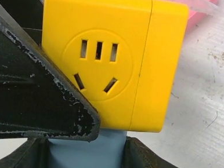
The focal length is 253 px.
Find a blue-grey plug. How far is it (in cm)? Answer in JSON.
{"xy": [83, 165], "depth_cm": 12.8}
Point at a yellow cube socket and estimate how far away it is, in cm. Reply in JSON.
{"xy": [107, 58], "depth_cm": 10.4}
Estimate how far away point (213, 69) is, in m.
0.25
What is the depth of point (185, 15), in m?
0.10
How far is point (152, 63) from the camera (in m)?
0.10
